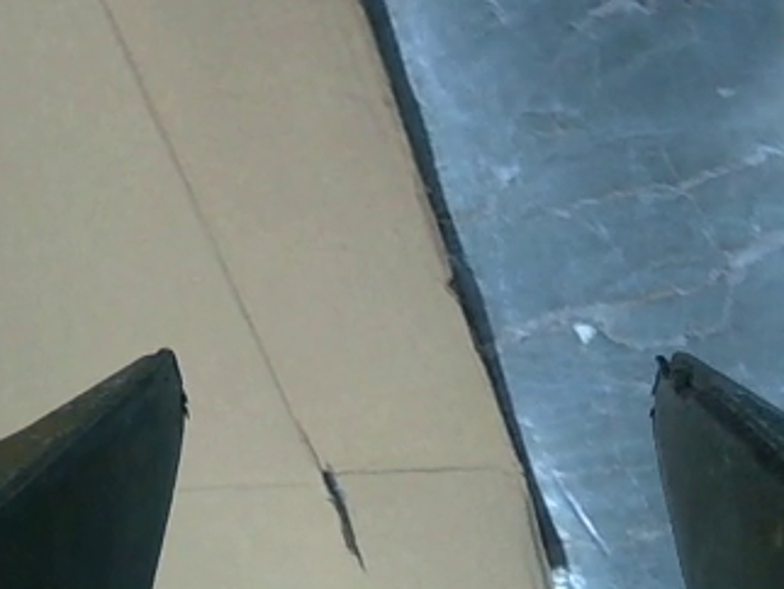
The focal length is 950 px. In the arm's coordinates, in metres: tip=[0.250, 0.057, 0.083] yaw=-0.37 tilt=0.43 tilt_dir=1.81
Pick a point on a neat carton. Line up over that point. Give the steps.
Neat carton: pixel (23, 108)
Spot straight below the gripper: (500, 179)
Gap right in the picture ≈ -0.118 m
Gap up in the picture ≈ 0.006 m
Picture right, in the arm's axes = (cos(yaw), sin(yaw)) = (cos(-0.37), sin(-0.37)) = (0.932, -0.362)
Picture up, in the arm's axes = (-sin(yaw), cos(yaw)) = (0.362, 0.932)
Move = gap right × picture right + gap up × picture up = -0.118 × (0.932, -0.362) + 0.006 × (0.362, 0.932) = (-0.108, 0.048) m
New position = tip + move = (0.250, 0.057) + (-0.108, 0.048) = (0.142, 0.105) m
Length of the move = √((-0.108)² + 0.048²) = 0.118 m
Already lined up (within 0.02 m)? 0.118 ≥ 0.02, so no
